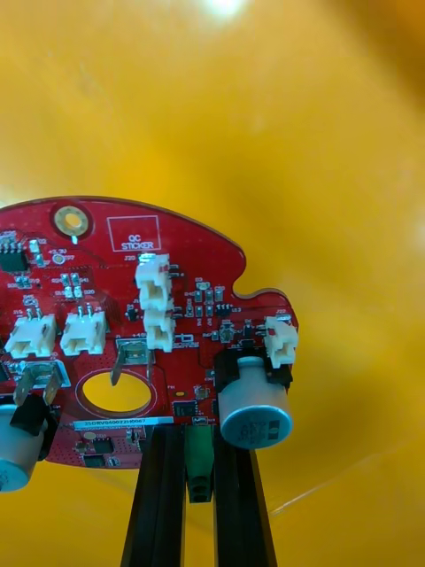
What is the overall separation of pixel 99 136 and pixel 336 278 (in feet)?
0.363

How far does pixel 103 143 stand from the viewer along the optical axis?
128mm

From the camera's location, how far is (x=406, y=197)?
0.431ft

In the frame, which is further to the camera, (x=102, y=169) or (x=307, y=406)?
(x=307, y=406)

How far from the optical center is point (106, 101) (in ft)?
0.399

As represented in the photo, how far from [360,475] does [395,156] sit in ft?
0.604

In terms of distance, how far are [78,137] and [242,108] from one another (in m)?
0.061

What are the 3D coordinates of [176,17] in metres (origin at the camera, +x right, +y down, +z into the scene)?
(-0.009, -0.082, 0.109)

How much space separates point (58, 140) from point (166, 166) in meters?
0.041

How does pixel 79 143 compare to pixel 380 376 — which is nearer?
pixel 79 143

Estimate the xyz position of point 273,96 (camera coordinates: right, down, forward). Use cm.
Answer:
(2.4, -6.1, 11.8)

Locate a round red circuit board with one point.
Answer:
(132, 310)

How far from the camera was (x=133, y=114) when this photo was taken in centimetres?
12.3

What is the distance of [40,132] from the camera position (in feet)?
0.419

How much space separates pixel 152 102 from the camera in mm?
121

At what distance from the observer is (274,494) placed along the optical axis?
0.225 m

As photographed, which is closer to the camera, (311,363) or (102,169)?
(102,169)

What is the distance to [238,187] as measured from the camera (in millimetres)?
133
